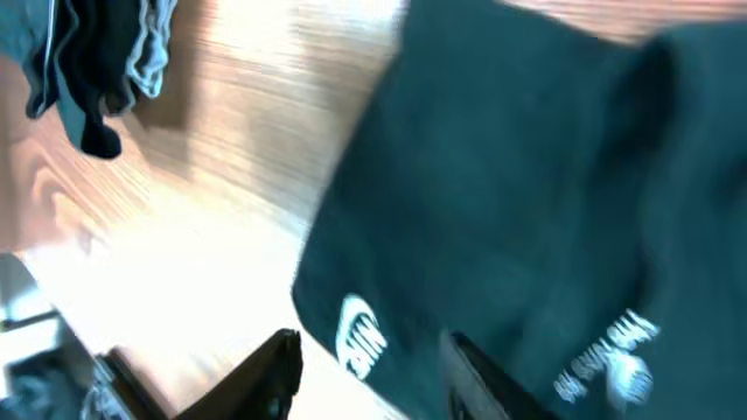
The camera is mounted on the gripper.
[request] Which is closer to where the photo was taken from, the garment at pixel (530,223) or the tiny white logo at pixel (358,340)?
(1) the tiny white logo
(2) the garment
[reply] (2)
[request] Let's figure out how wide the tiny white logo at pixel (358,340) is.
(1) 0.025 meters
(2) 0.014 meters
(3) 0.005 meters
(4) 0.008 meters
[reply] (1)
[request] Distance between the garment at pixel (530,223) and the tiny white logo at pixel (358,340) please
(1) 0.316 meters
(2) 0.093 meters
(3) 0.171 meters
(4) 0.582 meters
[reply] (2)
